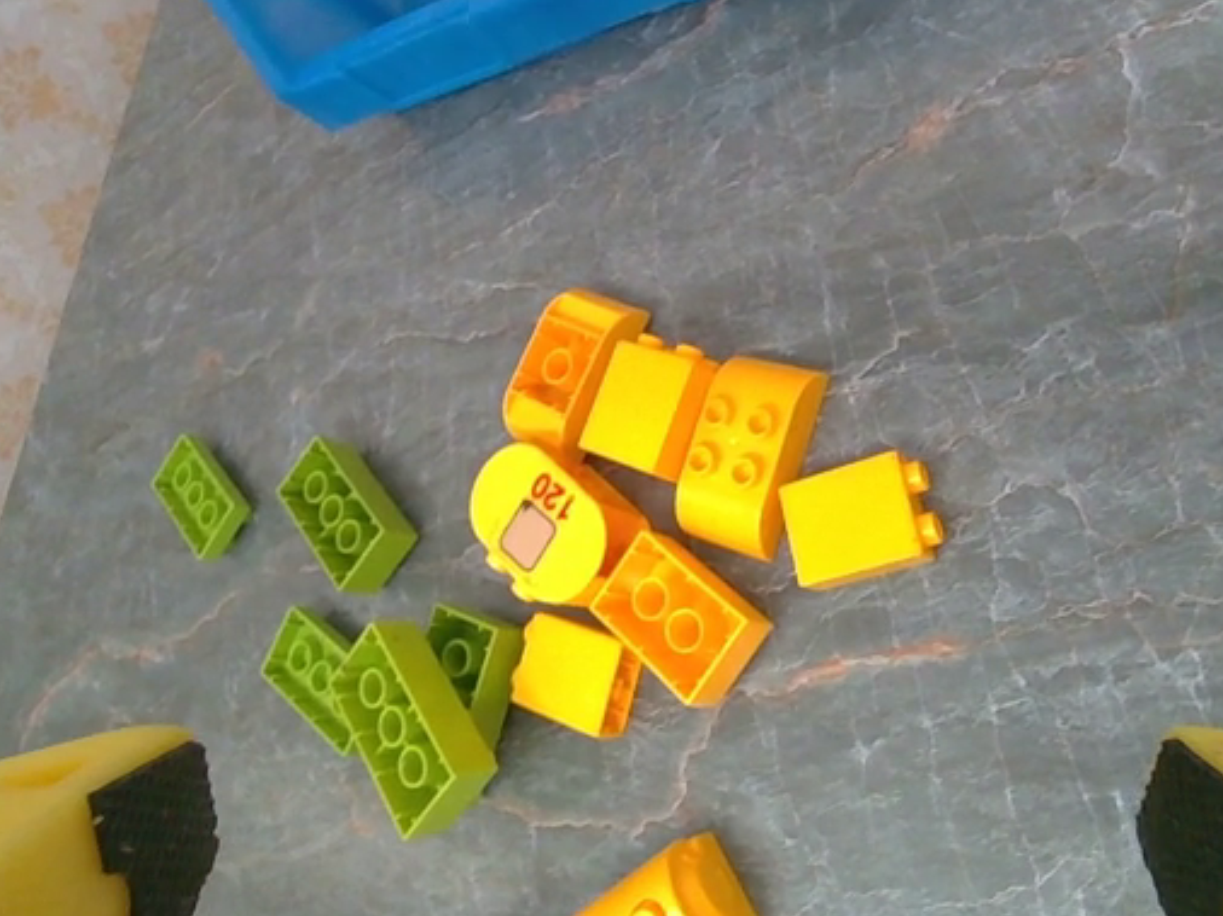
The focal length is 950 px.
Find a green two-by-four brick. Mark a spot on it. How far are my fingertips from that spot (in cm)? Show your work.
Where the fingertips would meet: at (675, 770), depth ≈ 9.3 cm
Green two-by-four brick: at (429, 760), depth ≈ 29.7 cm
Ahead = object depth − fingertip depth = 29.7 − 9.3 = 20.4 cm
Right of the fingertips ≈ -7.7 cm
Down from the fingertips ≈ 7.4 cm
Straight-line distance = √(ahead² + right² + down²) = √(20.4² + (-7.7)² + 7.4²) = 23.0 cm
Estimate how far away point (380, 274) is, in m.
0.438
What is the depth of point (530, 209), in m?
0.399
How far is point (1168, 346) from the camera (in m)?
0.259
